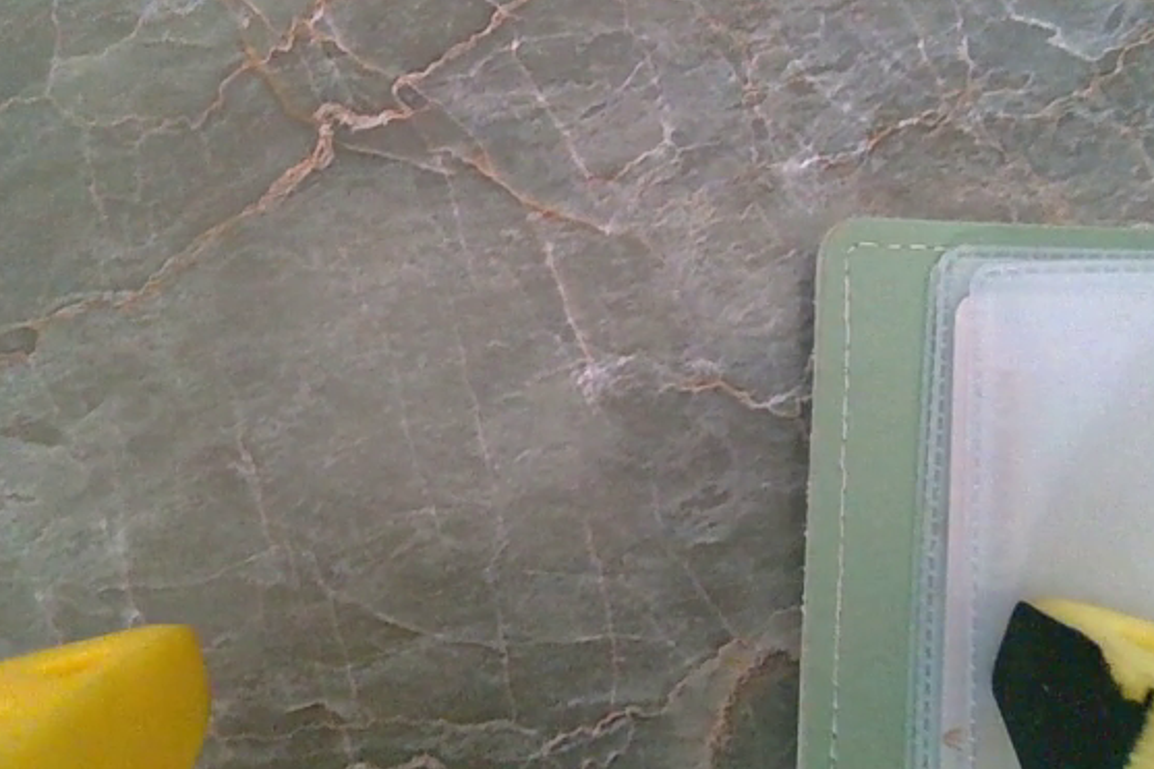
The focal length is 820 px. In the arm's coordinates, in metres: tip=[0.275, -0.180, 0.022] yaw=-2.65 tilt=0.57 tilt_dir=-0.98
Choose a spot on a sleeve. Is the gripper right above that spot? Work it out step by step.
Sleeve: at (1099, 446)
Spot straight below the gripper: (609, 619)
Gap right in the image ≈ 0.058 m
Gap up in the image ≈ 0.022 m
Image right, in the arm's axes = (cos(yaw), sin(yaw)) = (cos(-2.65), sin(-2.65)) = (-0.882, -0.472)
Image up, in the arm's axes = (-sin(yaw), cos(yaw)) = (0.472, -0.882)
Move = gap right × image right + gap up × image up = 0.058 × (-0.882, -0.472) + 0.022 × (0.472, -0.882) = (-0.041, -0.047) m
Goal = tip + move = (0.275, -0.180) + (-0.041, -0.047) = (0.234, -0.227) m
Length of the move = √((-0.041)² + (-0.047)²) = 0.062 m
Lined up (within 0.02 m)? 0.062 ≥ 0.02, so no
